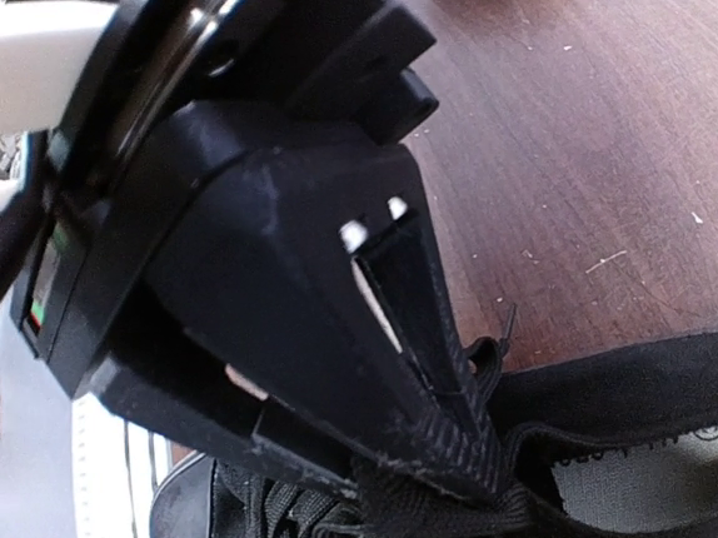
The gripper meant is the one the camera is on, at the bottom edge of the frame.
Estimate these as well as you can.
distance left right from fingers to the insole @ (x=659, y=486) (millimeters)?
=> right: 74 mm
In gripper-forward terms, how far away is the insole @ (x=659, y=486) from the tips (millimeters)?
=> approx. 8 mm
